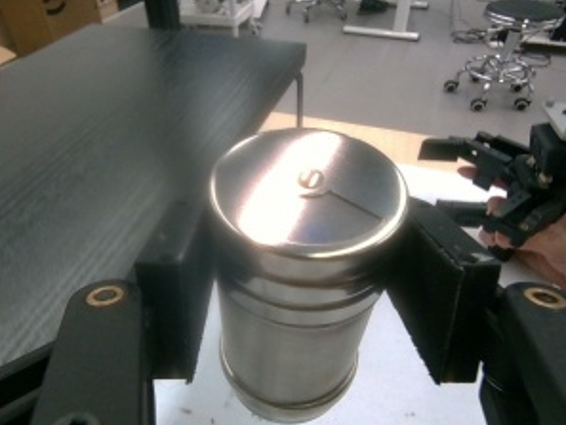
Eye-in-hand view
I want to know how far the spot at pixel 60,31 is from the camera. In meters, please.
2.315 meters.

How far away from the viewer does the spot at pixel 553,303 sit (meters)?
0.067 meters.

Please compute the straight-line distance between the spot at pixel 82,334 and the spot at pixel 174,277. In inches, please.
0.6 inches.

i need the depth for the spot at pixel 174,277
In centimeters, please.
6.8 centimeters.

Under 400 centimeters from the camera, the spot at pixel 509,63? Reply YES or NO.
YES.

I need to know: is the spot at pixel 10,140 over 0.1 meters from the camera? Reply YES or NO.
YES.

